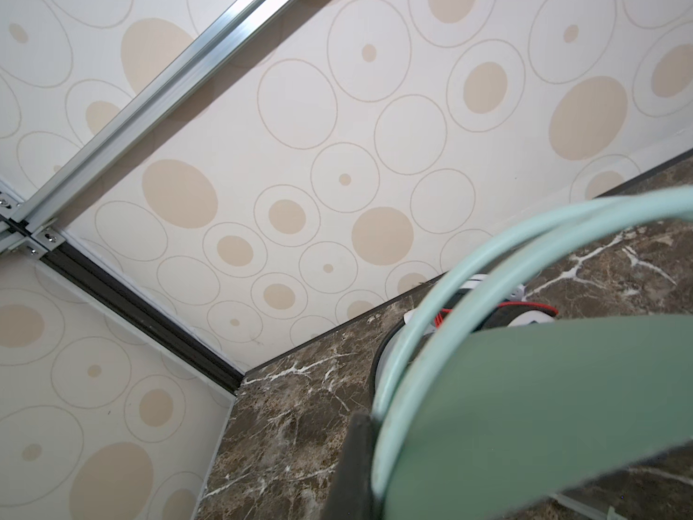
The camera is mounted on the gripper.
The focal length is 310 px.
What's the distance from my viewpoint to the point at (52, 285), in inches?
21.1
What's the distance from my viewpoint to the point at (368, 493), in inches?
2.5
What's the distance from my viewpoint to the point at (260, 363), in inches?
27.5
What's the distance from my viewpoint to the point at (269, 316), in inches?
24.7
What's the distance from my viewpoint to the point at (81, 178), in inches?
17.8
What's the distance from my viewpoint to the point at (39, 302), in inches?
20.3
